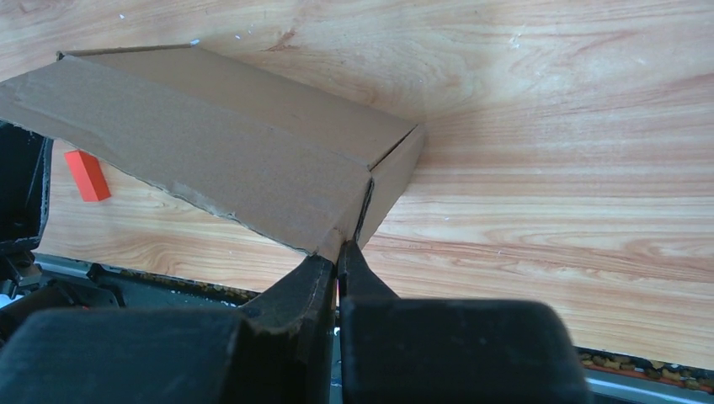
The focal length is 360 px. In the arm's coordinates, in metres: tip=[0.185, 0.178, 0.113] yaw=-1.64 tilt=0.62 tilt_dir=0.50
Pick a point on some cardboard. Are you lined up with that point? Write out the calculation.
Cardboard: pixel (290, 160)
Where the gripper would land if lowered straight down: (401, 175)
Error right in the image ≈ -0.021 m
Error up in the image ≈ 0.034 m
Image right, in the arm's axes = (cos(yaw), sin(yaw)) = (cos(-1.64), sin(-1.64)) = (-0.069, -0.998)
Image up, in the arm's axes = (-sin(yaw), cos(yaw)) = (0.998, -0.069)
Move = error right × image right + error up × image up = -0.021 × (-0.069, -0.998) + 0.034 × (0.998, -0.069) = (0.035, 0.019) m
Target = tip + move = (0.185, 0.178) + (0.035, 0.019) = (0.220, 0.197) m
Distance to move = √(0.035² + 0.019²) = 0.040 m
Lined up (within 0.02 m)? 0.040 ≥ 0.02, so no
